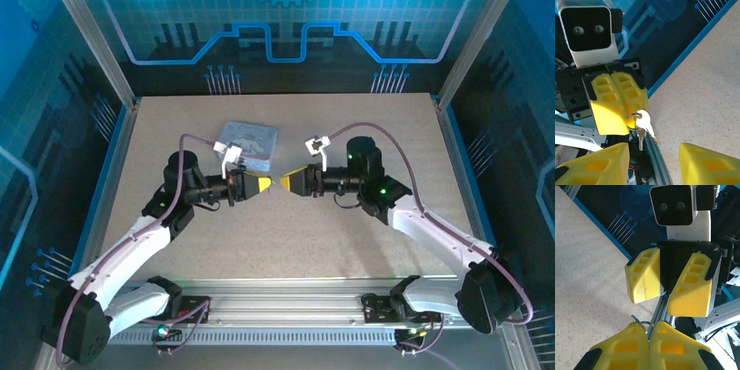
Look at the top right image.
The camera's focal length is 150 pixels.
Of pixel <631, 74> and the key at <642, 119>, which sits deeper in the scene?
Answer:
Pixel <631, 74>.
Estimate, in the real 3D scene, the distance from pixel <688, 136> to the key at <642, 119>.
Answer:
About 32.4 centimeters.
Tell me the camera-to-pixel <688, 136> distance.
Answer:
About 41.2 centimeters.
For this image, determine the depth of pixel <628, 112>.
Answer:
About 12.7 centimeters.
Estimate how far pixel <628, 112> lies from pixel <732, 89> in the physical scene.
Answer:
About 35.1 centimeters.
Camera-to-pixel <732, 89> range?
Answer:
About 38.4 centimeters.
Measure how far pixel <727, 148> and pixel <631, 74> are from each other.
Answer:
About 28.4 centimeters.
